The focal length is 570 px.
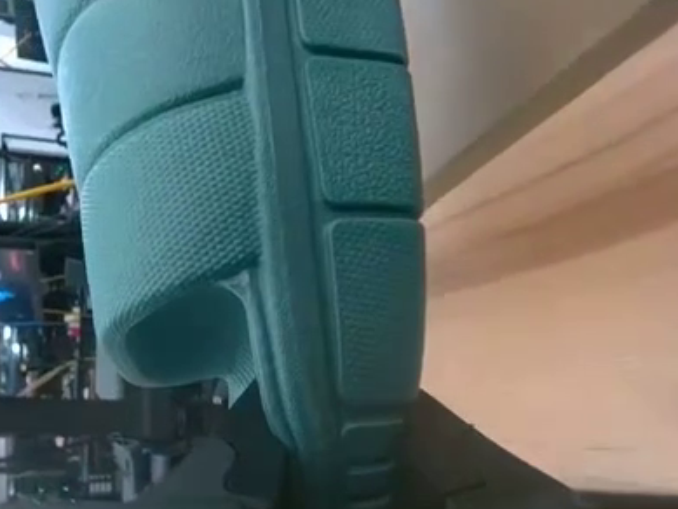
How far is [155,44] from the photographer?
0.079 meters

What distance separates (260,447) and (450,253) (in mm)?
351

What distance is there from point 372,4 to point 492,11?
9.1cm

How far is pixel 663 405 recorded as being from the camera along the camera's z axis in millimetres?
267

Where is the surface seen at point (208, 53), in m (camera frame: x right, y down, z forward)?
(-0.018, -0.027, 0.077)

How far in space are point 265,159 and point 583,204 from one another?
0.899 ft

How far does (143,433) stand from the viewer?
2.143 feet

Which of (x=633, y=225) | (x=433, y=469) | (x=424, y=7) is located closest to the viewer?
(x=433, y=469)

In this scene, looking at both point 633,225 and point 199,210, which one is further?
point 633,225

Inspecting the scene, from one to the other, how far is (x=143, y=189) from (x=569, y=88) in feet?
0.366

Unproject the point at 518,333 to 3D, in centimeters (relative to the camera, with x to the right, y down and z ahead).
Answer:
(10.5, 4.7, 34.6)

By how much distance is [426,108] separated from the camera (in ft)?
0.608

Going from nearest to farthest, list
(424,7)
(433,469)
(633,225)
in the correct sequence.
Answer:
(433,469) → (424,7) → (633,225)

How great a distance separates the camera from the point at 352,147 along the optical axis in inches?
3.09

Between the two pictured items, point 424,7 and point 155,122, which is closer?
point 155,122

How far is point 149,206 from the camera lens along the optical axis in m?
0.076

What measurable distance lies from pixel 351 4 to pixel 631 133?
25.1cm

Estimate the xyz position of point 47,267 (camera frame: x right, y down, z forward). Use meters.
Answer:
(-0.547, 0.024, 1.006)

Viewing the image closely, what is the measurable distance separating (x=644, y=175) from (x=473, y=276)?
127 mm

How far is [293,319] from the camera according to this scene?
72mm

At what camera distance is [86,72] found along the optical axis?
0.083 metres

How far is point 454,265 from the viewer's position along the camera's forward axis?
403mm

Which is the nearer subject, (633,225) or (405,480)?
(405,480)
